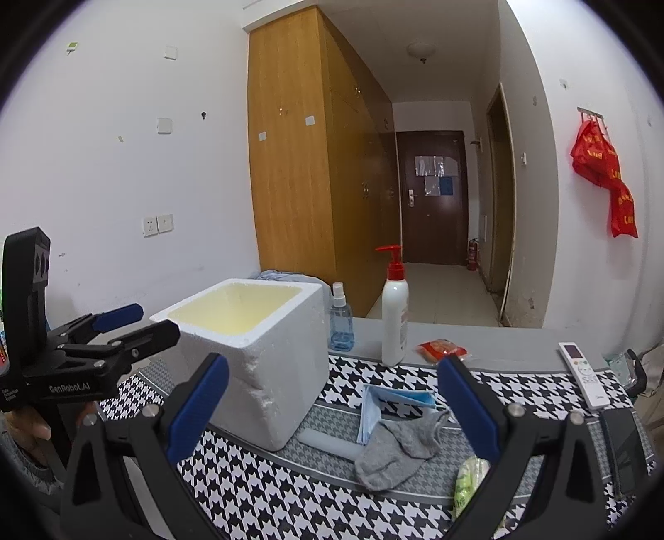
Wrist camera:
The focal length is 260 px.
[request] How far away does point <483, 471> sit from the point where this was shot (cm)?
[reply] Approx. 16.2 centimeters.
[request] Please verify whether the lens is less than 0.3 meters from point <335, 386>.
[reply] No.
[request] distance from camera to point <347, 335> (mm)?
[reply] Approx. 466 millimeters.
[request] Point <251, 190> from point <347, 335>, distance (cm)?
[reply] Approx. 147.8 centimeters.
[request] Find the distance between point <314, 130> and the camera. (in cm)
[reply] Approx. 130.8 centimeters.
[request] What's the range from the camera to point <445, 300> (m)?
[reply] Approx. 2.419 meters.
